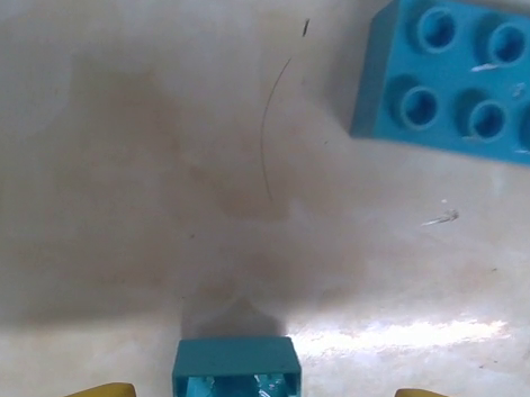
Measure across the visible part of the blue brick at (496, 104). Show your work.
Actual span ≈ 3.1 cm
Edges: (487, 158), (512, 15)
Span in pixels = √((512 - 487)² + (158 - 15)²) = 145 px
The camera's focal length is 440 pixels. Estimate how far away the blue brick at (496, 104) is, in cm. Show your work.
Distance = focal length · actual span / span in pixels = 440 · 3.1 / 145 = 9.4 cm
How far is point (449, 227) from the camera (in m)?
0.127
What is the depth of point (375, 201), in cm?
12.4
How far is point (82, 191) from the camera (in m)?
0.116
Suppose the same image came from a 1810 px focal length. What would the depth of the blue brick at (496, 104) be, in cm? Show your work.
Distance = focal length · actual span / span in pixels = 1810 · 3.1 / 145 = 38.7 cm
